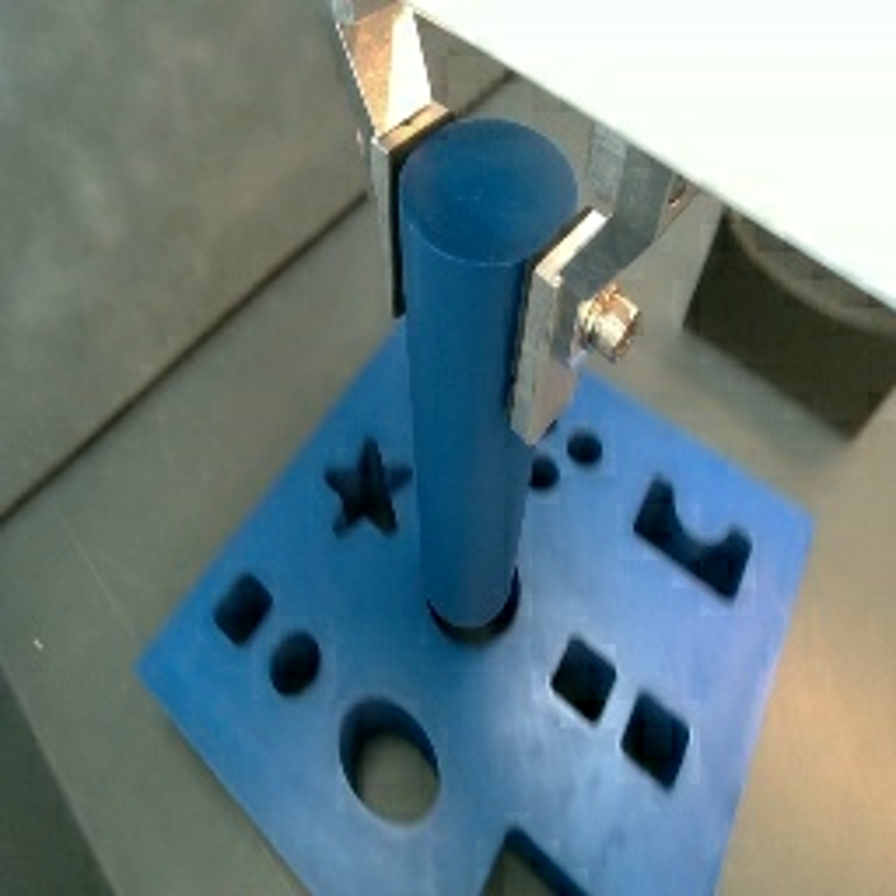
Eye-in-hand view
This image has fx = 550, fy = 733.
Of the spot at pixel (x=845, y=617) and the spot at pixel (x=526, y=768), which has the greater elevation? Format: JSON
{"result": "spot at pixel (x=526, y=768)"}

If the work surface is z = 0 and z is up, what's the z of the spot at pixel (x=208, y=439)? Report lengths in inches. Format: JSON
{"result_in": 0.0}

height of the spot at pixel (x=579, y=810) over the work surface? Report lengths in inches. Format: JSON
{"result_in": 1.9}

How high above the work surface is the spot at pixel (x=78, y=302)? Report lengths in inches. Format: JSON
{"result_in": 1.9}

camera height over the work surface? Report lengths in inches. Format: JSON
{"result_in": 11.0}

